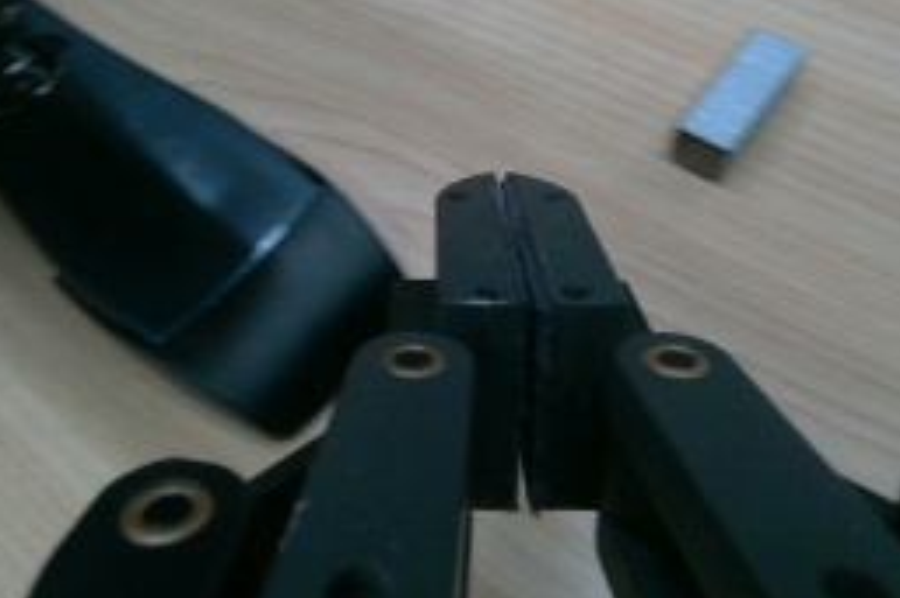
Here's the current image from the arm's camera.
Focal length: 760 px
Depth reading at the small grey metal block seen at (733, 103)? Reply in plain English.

The camera is 6 in from the small grey metal block seen at (733, 103).

